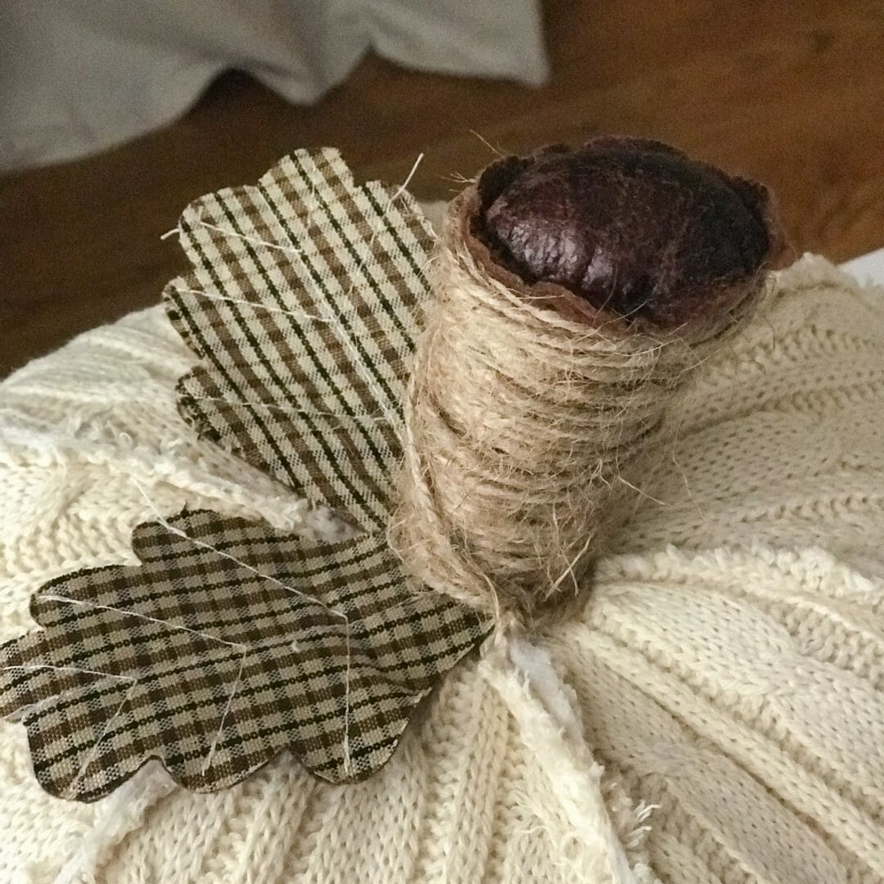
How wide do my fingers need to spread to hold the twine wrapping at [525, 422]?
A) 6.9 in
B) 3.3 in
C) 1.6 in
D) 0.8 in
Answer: C
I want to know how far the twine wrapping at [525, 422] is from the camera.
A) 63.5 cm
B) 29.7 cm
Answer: B
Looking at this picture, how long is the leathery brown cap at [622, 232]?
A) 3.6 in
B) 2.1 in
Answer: B
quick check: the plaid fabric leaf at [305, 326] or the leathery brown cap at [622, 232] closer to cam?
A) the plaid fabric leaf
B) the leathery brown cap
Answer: B
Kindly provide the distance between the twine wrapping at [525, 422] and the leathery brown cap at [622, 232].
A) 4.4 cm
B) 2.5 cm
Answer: A
